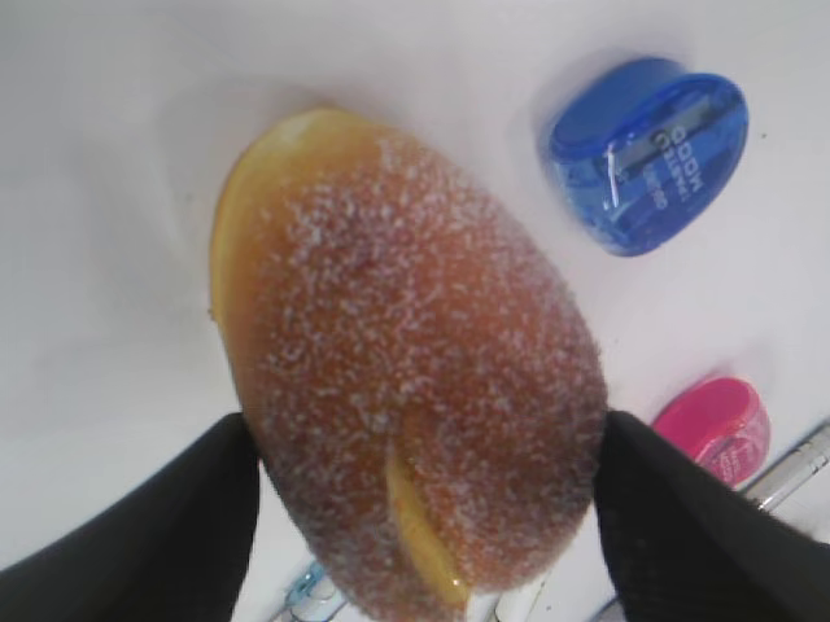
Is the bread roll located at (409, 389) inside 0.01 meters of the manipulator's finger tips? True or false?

false

